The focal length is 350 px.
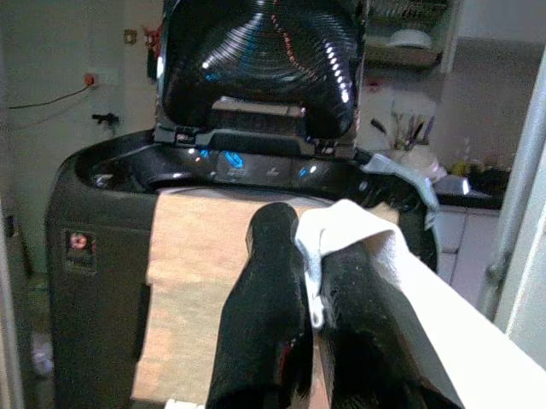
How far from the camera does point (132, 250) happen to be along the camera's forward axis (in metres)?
0.444

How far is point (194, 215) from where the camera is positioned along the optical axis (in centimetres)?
43.1

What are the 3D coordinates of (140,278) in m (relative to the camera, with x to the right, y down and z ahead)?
(-0.175, 0.103, 0.452)

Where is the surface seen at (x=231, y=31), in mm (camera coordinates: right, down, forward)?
(-87, -359, 722)

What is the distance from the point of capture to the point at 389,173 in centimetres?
59.6

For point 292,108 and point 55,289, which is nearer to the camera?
point 55,289

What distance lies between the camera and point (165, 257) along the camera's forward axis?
0.439 m

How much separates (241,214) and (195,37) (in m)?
0.485

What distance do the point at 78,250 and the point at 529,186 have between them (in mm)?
574

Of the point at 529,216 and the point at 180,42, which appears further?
the point at 180,42

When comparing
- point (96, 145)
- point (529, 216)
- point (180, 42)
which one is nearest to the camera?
point (529, 216)

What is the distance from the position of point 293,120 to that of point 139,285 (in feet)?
1.671

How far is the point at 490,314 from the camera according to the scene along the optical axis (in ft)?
1.469

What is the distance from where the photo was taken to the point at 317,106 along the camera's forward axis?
75.7 cm

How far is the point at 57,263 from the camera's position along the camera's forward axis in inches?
18.07

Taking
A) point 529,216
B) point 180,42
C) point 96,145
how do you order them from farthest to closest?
1. point 180,42
2. point 96,145
3. point 529,216

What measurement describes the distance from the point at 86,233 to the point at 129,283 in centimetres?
8.6

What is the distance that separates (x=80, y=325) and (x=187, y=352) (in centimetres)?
15.7

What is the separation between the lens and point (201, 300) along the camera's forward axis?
0.451m

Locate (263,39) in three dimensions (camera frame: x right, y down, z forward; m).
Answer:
(-0.021, -0.342, 0.725)

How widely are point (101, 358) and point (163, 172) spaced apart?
15.77 inches

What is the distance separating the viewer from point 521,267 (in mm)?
410
